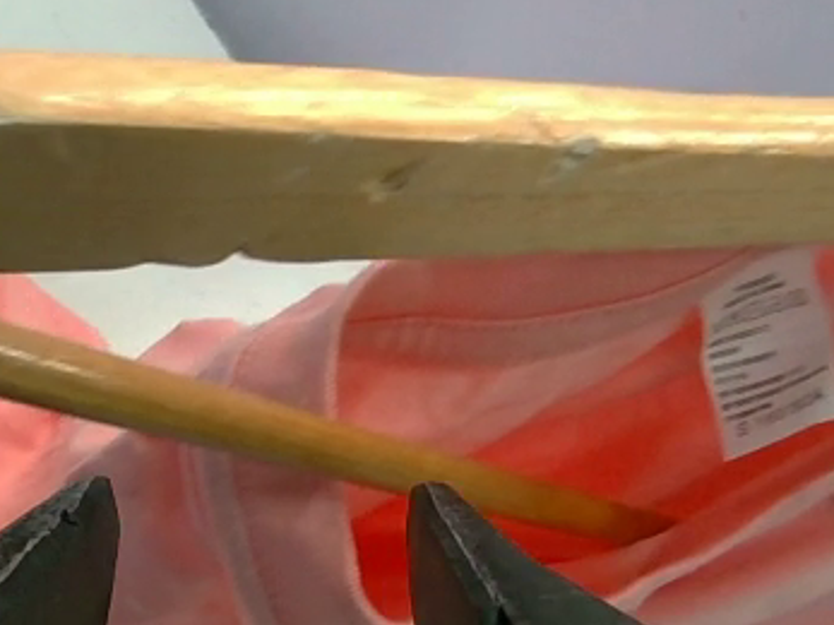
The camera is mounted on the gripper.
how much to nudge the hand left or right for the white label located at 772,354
right by 4 inches

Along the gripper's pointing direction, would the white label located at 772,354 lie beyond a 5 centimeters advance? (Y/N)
N

